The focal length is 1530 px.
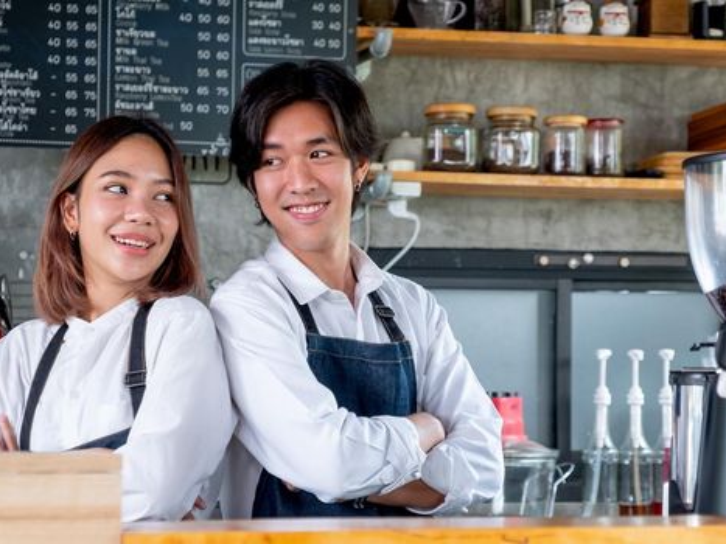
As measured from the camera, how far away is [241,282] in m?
2.12

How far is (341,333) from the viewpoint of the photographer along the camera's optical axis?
216 cm

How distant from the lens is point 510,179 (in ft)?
13.7

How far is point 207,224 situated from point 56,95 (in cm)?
58

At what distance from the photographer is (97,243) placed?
2.14m

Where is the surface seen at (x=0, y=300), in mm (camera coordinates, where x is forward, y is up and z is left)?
(3975, -75, 943)

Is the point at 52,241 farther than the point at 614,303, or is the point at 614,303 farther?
the point at 614,303

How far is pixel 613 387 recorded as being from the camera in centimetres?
448

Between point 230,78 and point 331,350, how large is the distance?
217cm

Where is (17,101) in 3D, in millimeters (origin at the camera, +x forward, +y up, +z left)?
(4021, 448, 909)

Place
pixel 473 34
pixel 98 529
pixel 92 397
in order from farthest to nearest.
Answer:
1. pixel 473 34
2. pixel 92 397
3. pixel 98 529

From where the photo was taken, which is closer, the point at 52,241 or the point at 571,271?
the point at 52,241

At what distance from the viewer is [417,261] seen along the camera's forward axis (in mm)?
4419

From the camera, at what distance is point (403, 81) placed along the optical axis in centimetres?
445

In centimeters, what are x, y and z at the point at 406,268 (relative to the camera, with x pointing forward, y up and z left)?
(441, 1, -13)

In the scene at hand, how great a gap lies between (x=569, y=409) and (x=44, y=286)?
2.52 m

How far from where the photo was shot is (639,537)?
1.38m

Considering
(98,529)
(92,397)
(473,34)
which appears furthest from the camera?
(473,34)

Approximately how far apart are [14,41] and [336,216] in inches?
83.3

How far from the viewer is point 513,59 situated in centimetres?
453

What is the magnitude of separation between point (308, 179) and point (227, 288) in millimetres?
190

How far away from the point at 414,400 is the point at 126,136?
0.56 meters

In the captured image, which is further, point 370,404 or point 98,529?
point 370,404
